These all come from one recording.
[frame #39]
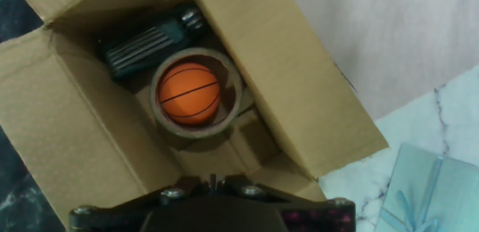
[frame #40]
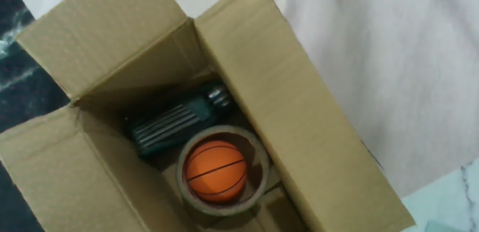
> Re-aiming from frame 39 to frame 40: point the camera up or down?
Up.
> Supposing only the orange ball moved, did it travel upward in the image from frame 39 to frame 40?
No.
